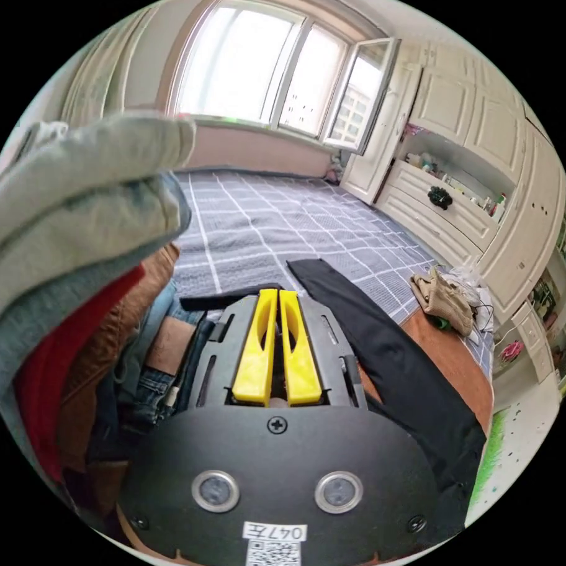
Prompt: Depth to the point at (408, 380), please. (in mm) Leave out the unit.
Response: 673

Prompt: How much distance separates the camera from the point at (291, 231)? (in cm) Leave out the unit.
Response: 151.0

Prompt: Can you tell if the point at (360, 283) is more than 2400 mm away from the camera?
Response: No

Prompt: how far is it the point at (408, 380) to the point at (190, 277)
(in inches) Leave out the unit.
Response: 49.9

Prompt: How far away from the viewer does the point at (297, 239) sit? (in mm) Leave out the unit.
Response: 1418

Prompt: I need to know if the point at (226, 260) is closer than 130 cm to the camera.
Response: Yes

